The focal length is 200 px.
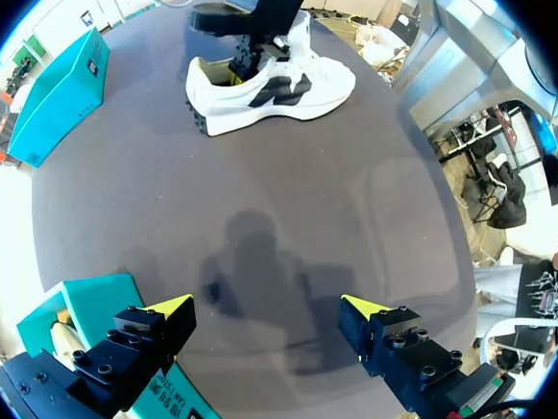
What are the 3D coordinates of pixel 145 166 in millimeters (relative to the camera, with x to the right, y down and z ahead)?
(-218, -74, 278)

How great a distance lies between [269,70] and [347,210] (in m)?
0.23

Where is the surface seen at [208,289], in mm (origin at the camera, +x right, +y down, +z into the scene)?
(-97, 111, 255)

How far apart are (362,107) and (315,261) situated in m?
0.31

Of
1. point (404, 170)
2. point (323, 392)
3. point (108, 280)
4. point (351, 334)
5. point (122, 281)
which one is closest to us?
point (351, 334)

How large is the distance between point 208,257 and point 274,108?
0.24 m

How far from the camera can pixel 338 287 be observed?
275 mm

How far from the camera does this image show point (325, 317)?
0.26 meters

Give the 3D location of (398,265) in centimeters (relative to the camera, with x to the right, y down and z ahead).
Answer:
(20.3, 9.1, 29.2)

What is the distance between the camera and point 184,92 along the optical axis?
314 millimetres

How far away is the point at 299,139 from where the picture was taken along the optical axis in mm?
314

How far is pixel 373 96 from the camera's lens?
360 millimetres

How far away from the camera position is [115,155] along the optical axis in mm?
276

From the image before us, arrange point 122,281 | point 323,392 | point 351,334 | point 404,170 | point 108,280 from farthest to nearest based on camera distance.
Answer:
point 404,170 > point 323,392 > point 122,281 > point 108,280 > point 351,334

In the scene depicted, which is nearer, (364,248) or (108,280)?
(108,280)

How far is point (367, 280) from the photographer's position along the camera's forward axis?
0.28 metres

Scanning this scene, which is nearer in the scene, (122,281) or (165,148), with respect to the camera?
(122,281)

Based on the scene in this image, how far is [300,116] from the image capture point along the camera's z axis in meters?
0.31

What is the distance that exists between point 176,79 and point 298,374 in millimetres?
591

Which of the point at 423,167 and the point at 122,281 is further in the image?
the point at 423,167

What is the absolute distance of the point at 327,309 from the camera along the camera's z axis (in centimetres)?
26.7

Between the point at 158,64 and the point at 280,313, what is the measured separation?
575 mm

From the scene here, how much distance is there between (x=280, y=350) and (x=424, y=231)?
1.065 ft
